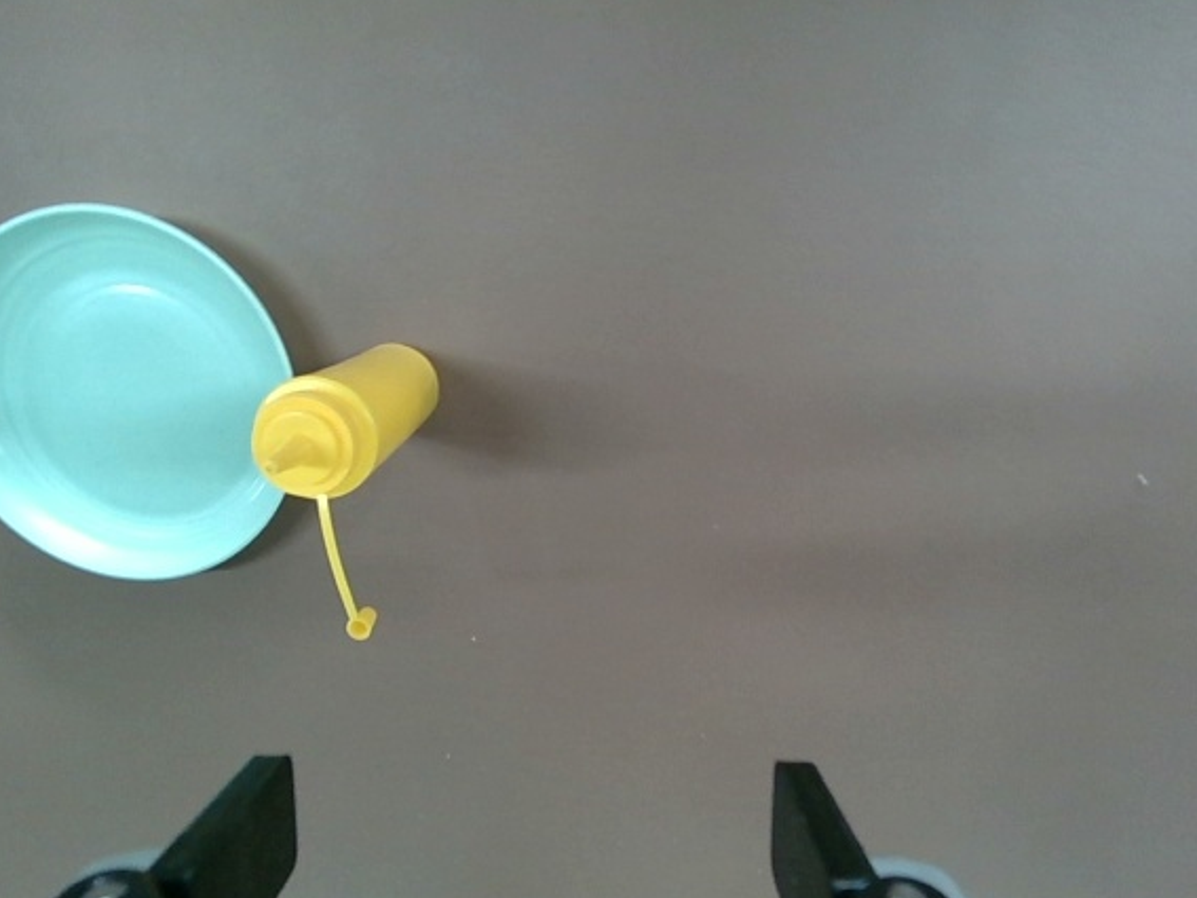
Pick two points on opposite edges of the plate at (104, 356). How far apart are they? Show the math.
True size ≈ 19.8 cm
Edge pixels: (94, 571), (119, 208)
Size in the image = √((119 - 94)² + (571 - 208)²) = 364 px
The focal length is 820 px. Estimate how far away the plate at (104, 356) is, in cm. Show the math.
Distance from the camera = focal length × true size / size in the image = 820 × 19.8 / 364 = 44.6 cm
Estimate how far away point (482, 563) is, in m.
0.469
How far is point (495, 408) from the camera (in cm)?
44.2
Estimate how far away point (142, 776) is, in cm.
52.4
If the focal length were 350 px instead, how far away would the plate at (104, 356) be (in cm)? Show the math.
Distance from the camera = focal length × true size / size in the image = 350 × 19.8 / 364 = 19.0 cm
